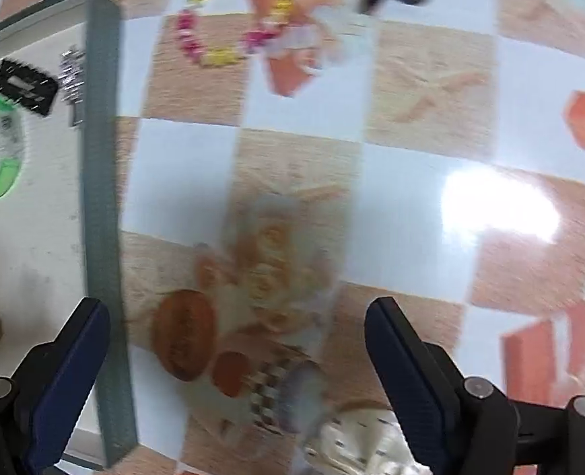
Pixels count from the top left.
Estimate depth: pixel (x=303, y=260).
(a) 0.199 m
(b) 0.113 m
(a)
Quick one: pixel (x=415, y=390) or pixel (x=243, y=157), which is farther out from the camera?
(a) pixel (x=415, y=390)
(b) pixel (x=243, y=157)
(b)
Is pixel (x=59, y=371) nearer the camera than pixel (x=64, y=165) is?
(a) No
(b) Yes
(b)
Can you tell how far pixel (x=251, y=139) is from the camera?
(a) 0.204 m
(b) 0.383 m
(a)
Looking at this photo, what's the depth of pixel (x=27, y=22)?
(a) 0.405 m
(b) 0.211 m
(b)
